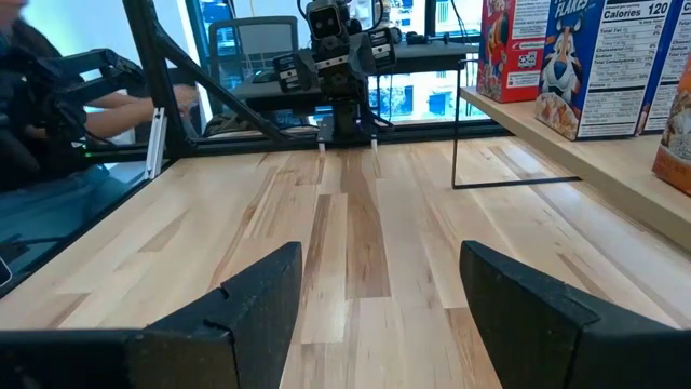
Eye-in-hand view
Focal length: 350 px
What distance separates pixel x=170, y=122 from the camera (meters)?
It's 0.711m away.
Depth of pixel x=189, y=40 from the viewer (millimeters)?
Pixel x=189, y=40 sits about 3383mm away.
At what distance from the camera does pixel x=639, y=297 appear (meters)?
I'd estimate 0.304m.
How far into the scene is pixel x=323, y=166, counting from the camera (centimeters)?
Close to 64.6cm.
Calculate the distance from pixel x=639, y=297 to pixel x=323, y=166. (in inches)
18.9in or so.
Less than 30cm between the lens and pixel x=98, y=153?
no
